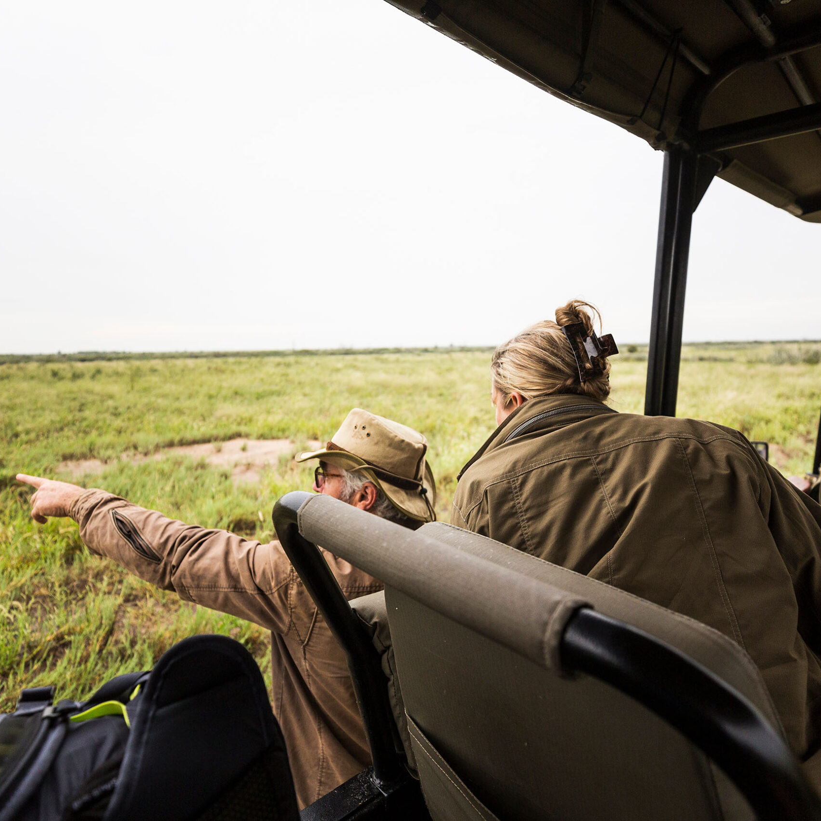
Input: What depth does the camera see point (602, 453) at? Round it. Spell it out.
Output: ninety-four centimetres
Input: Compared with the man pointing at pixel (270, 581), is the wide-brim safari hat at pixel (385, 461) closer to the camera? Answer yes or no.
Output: no
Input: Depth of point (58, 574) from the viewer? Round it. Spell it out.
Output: one hundred fifty-eight centimetres
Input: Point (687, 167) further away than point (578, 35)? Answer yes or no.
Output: yes
